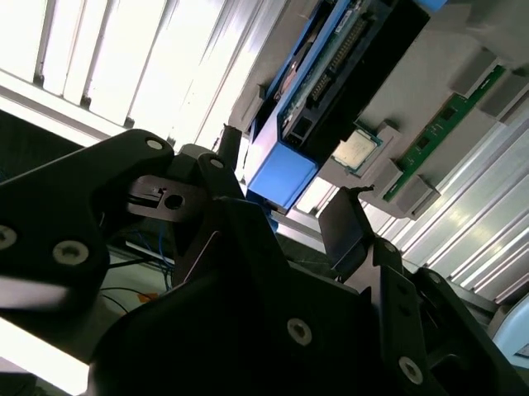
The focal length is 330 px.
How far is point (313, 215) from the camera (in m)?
0.345
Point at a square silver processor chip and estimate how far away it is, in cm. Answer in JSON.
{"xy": [353, 152], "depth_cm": 28.4}
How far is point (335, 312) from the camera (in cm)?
8.1
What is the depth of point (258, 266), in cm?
7.4
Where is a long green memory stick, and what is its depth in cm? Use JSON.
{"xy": [456, 109], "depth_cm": 26.1}
